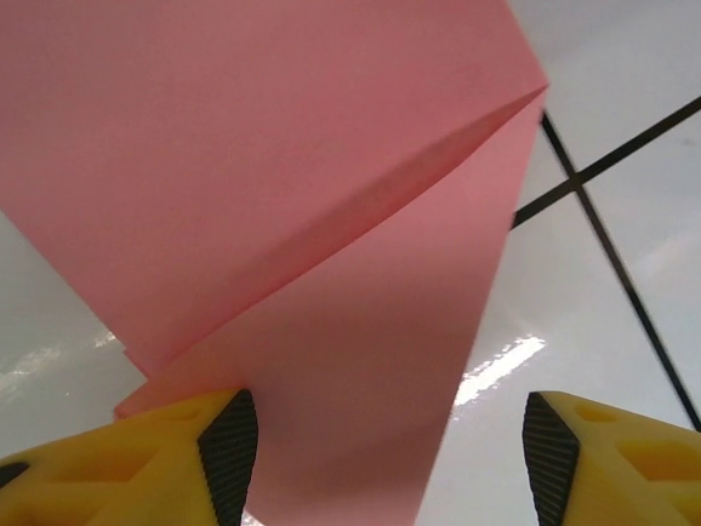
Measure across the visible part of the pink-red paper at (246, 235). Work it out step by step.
Actual size: about 12.1 cm
Opposite edges: (27, 235), (503, 235)
Size in the image = 503 - 27 = 476 px
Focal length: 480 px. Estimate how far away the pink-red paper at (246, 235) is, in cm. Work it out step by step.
Distance from the camera = focal length * actual size / size in the image = 480 * 12.1 / 476 = 12.2 cm
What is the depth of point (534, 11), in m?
0.14
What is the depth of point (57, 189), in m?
0.11
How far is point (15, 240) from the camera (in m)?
0.11
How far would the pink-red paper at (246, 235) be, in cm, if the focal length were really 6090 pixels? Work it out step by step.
Distance from the camera = focal length * actual size / size in the image = 6090 * 12.1 / 476 = 154.8 cm
